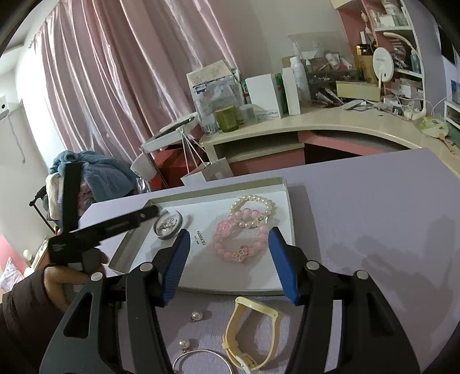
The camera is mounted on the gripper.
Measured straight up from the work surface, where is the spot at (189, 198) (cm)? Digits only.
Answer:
1.7
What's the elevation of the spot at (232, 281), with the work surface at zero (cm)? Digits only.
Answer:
0.0
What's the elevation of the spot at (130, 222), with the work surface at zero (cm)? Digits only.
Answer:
10.7
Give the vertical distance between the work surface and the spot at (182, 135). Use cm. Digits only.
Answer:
6.5
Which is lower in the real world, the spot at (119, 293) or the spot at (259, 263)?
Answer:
spot at (259, 263)
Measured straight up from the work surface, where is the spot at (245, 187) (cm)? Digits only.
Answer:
1.9
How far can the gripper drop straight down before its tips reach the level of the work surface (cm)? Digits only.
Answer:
10.1
